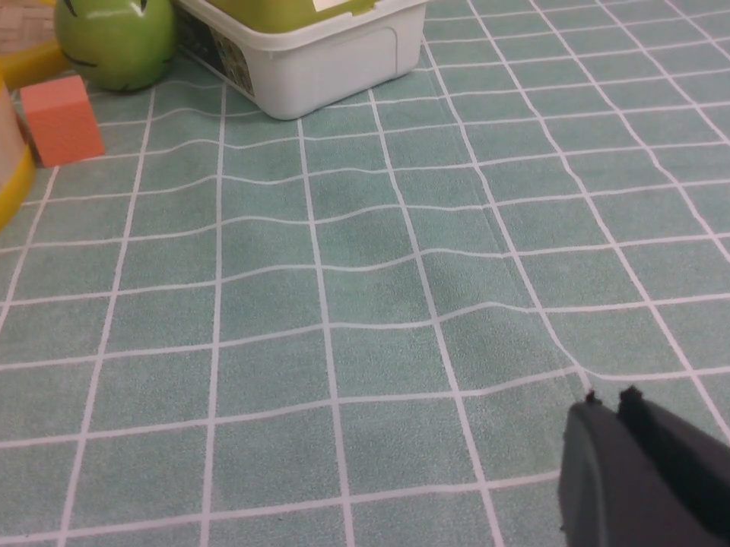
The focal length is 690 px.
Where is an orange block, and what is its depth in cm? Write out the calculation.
Pixel: (58, 111)
Edge pixels: (51, 80), (72, 162)
Span in pixels = sqrt((72 - 51)^2 + (162 - 80)^2) = 85 px
Physical span: about 4.8 cm
Depth = focal length * physical span / span in pixels = 690 * 4.8 / 85 = 39.0 cm
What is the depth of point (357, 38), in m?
0.412
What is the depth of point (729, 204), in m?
0.344
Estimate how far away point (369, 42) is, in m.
0.420
